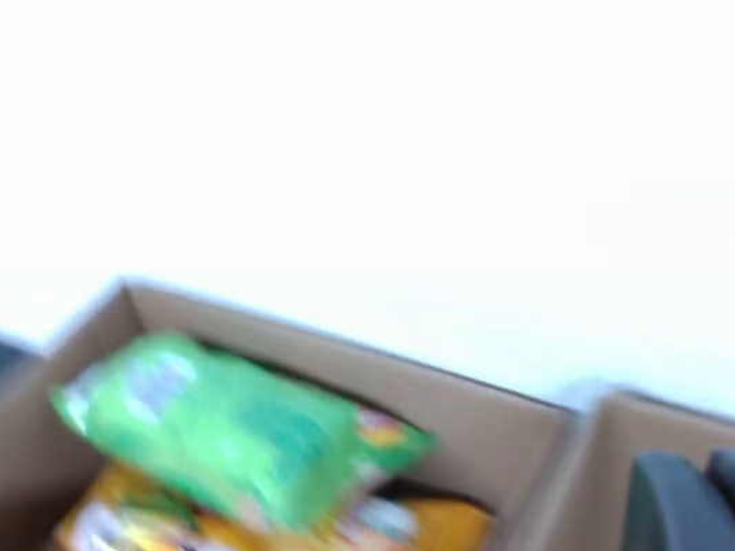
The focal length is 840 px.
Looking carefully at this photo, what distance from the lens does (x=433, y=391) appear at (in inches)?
18.53

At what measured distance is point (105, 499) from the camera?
48.8 centimetres

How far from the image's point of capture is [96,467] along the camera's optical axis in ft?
1.914

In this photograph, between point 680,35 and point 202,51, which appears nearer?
point 680,35

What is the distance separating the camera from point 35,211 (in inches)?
21.34

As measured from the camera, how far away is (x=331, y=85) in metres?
0.368

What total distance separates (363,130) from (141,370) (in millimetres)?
198

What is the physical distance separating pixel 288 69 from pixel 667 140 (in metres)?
0.161

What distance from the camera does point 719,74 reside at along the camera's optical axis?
0.965ft

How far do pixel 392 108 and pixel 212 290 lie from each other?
206mm

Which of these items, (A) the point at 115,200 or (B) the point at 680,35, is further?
(A) the point at 115,200

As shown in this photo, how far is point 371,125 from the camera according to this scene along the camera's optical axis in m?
0.376

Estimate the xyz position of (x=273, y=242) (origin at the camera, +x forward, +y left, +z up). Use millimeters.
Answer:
(463, 52, 18)

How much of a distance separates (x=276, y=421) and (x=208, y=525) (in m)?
0.077

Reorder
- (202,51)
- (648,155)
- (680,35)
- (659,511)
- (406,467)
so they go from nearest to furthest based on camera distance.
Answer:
(659,511)
(680,35)
(648,155)
(202,51)
(406,467)

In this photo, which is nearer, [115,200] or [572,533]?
[572,533]

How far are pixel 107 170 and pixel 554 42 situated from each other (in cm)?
27.4

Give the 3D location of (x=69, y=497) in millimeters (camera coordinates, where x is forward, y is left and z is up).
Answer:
(571, 202, -151)

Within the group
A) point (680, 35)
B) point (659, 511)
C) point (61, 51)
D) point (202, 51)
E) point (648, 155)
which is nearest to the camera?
point (659, 511)

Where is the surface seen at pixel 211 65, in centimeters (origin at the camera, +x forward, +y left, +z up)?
(38.9, 7.2, 9.6)

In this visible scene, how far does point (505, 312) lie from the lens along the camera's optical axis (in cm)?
42.6

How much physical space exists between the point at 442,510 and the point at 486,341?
12.0 centimetres

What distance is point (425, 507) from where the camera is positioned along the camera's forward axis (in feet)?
1.656
